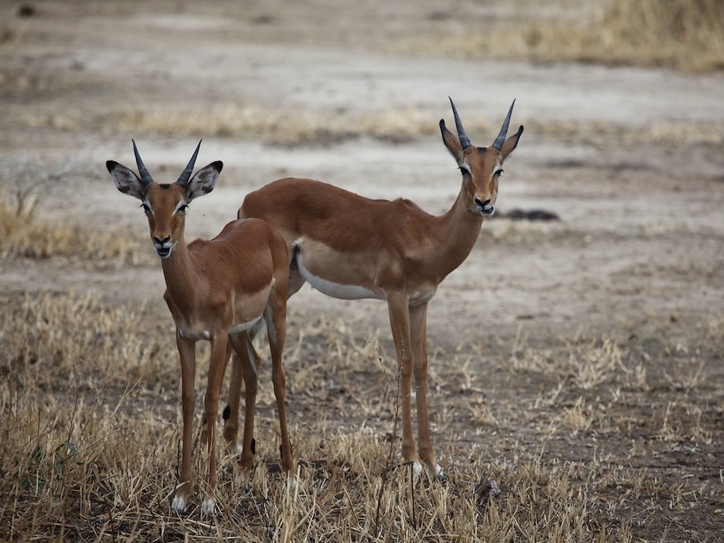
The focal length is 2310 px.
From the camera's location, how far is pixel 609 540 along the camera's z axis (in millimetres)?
10734

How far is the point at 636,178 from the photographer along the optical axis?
26666 mm

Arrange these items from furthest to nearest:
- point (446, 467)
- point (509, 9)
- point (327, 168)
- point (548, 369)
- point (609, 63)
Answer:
point (509, 9)
point (609, 63)
point (327, 168)
point (548, 369)
point (446, 467)

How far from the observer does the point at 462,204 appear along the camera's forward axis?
12.1 meters

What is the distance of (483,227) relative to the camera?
73.7 ft

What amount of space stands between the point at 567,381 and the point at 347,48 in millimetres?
28182

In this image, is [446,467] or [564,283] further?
[564,283]

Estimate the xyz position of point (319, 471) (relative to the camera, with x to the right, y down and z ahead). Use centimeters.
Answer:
(-23, 105, 1224)

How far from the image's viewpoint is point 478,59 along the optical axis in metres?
41.0

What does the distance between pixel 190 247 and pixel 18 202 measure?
9.75 meters

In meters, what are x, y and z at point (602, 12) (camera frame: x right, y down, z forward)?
(4.48, -4.82, 42.97)

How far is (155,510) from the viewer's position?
10726 millimetres

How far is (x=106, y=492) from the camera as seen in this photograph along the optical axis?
444 inches

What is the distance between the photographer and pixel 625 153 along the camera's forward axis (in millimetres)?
28993

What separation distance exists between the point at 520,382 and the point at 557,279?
4.47 metres

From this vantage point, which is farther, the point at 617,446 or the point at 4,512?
the point at 617,446

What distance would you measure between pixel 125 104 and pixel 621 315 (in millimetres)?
15595

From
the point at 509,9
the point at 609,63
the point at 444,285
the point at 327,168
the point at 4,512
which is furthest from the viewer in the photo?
the point at 509,9

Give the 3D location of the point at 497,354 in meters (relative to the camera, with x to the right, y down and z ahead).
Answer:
(0.98, 0.60, 16.73)

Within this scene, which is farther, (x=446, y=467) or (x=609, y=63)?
(x=609, y=63)

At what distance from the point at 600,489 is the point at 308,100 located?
22.0 meters

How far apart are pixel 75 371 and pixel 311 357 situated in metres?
1.85

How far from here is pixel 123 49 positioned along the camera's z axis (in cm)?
4194
